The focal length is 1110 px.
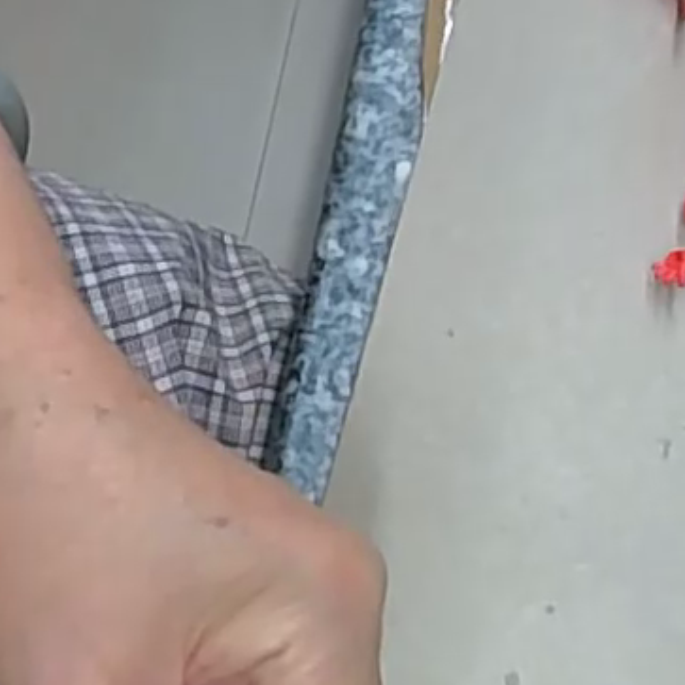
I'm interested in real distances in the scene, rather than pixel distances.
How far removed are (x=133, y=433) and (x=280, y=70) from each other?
3.901 feet

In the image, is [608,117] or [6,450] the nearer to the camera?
[6,450]

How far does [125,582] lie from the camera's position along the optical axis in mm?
187

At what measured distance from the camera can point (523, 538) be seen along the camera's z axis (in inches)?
10.89

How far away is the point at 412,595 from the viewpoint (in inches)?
10.84

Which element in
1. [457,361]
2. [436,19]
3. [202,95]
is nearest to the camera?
[457,361]

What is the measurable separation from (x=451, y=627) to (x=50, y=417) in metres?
0.126

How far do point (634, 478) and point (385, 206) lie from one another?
9.9cm

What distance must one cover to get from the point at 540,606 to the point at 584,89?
0.139 m

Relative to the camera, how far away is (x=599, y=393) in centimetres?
28.3

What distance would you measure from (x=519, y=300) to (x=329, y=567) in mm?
117

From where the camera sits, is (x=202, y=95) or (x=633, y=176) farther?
(x=202, y=95)

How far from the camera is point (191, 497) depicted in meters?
0.194

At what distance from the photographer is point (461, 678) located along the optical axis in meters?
0.274

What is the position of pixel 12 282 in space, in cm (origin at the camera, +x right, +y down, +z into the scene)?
(-6.3, -1.2, 21.2)

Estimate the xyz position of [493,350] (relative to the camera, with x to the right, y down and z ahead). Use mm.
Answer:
(39, 2, 284)

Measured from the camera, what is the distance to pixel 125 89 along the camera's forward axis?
1383mm

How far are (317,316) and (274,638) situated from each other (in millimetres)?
125

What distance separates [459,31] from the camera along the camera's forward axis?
1.016 feet

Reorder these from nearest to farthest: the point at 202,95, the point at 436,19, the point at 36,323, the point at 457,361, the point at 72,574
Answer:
the point at 72,574, the point at 36,323, the point at 457,361, the point at 436,19, the point at 202,95

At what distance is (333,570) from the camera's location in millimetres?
192

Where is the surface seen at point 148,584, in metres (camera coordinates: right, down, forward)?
(-0.032, 0.040, 0.188)
